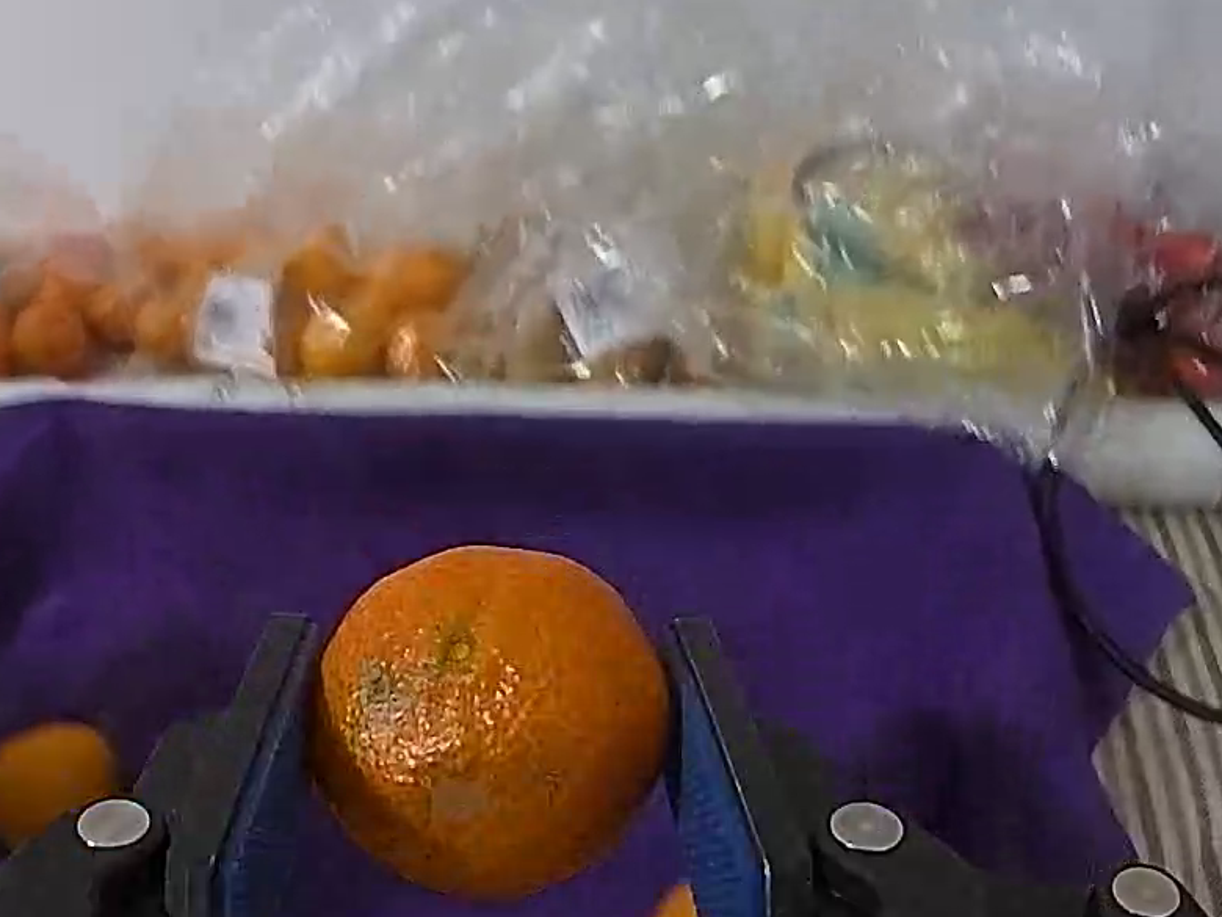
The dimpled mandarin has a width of 0.04 m.
